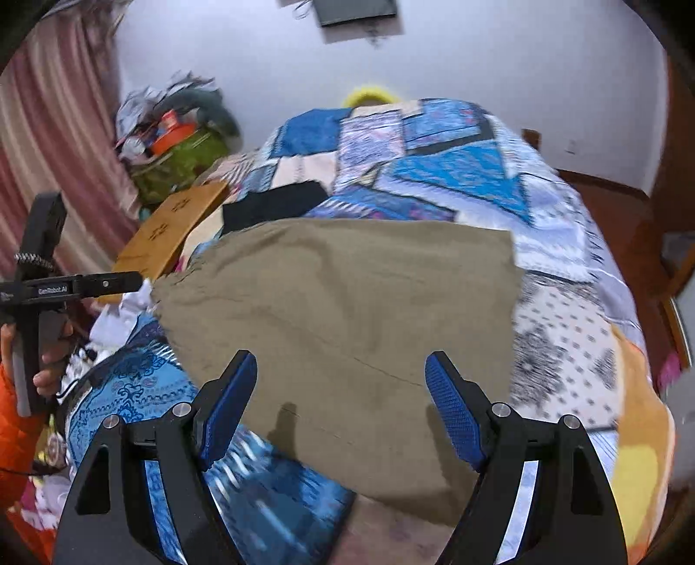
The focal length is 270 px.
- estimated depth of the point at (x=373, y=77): 1.096 m
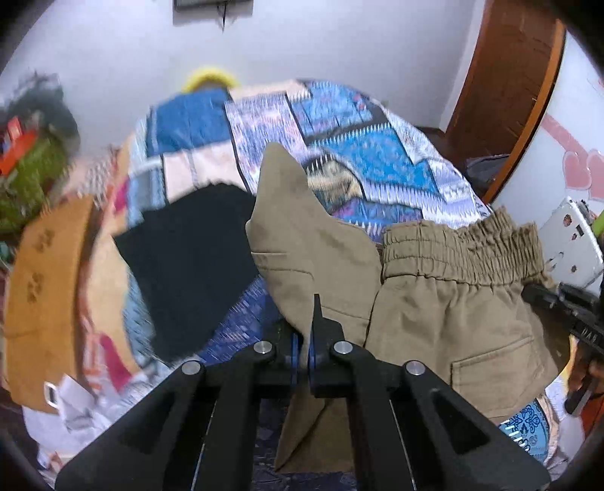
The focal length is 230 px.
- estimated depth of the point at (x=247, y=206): 0.375 m
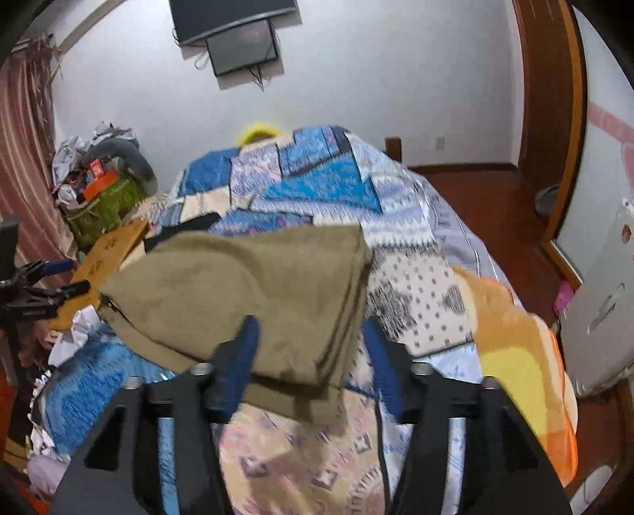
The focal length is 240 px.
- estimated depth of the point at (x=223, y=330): 0.221 m
